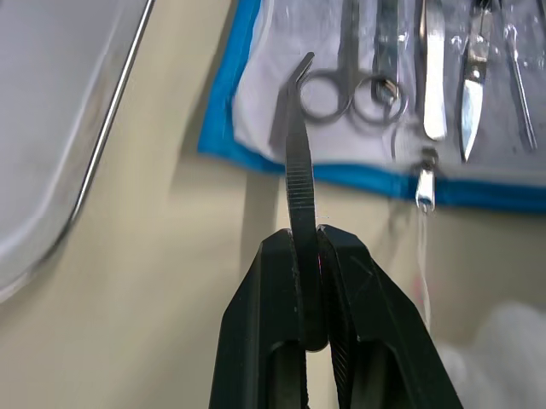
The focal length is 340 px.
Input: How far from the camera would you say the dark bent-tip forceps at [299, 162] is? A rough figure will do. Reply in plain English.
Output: By my estimate, the dark bent-tip forceps at [299, 162] are 111 mm from the camera.
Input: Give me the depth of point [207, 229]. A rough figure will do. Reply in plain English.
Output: Seen from the camera, point [207, 229] lies at a depth of 129 mm.
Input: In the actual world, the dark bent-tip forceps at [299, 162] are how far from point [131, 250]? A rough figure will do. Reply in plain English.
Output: The estimated distance from point [131, 250] to the dark bent-tip forceps at [299, 162] is 71 mm.
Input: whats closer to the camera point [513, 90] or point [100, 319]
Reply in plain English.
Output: Out of point [513, 90] and point [100, 319], closest to the camera is point [100, 319].
